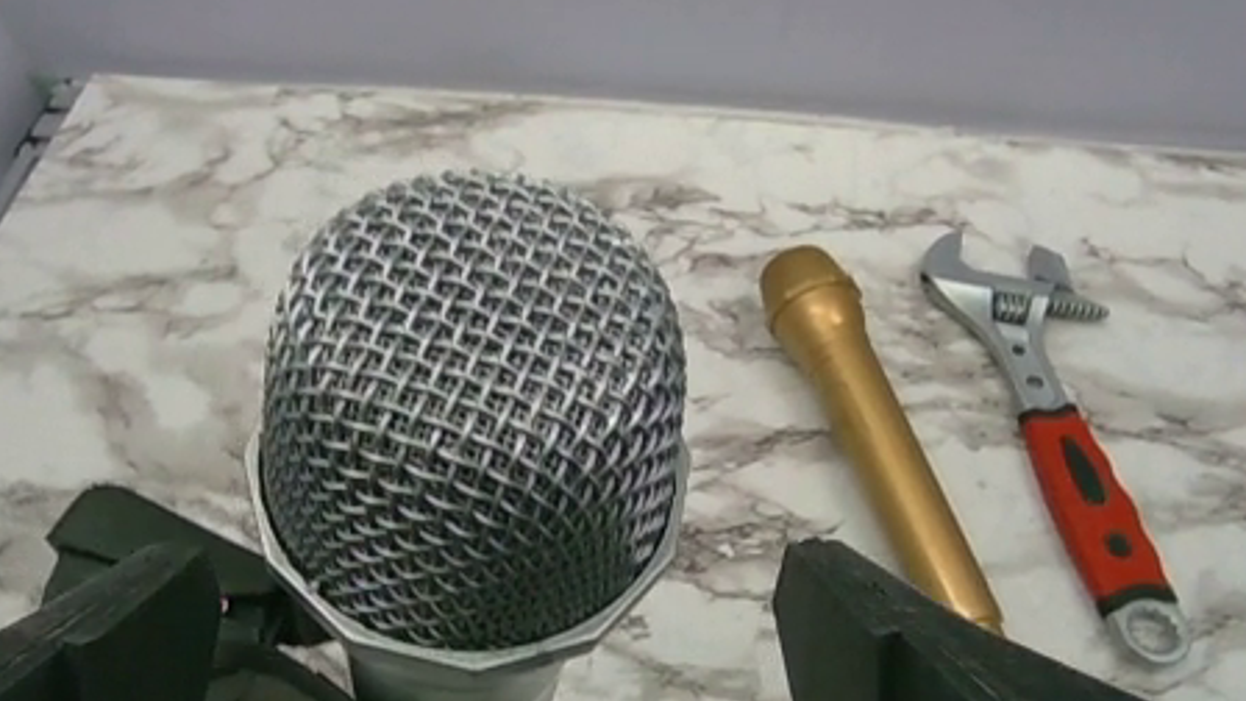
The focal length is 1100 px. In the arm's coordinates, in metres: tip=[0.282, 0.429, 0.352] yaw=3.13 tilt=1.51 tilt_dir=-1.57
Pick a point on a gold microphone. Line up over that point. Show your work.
Gold microphone: pixel (813, 304)
Where the gripper would land: (494, 573)
Offset right in the picture: about 0.120 m
Offset up in the picture: about 0.303 m
Picture right, in the arm's axes = (cos(yaw), sin(yaw)) = (cos(3.13), sin(3.13)) = (-1.000, 0.012)
Picture up, in the arm's axes = (-sin(yaw), cos(yaw)) = (-0.012, -1.000)
Move = offset right * picture right + offset up * picture up = 0.120 * (-1.000, 0.012) + 0.303 * (-0.012, -1.000) = (-0.124, -0.302) m
Goal = tip + move = (0.282, 0.429) + (-0.124, -0.302) = (0.158, 0.127) m
Length of the move = sqrt((-0.124)^2 + (-0.302)^2) = 0.326 m
Lined up already (within 0.02 m)? 0.326 >= 0.02, so no
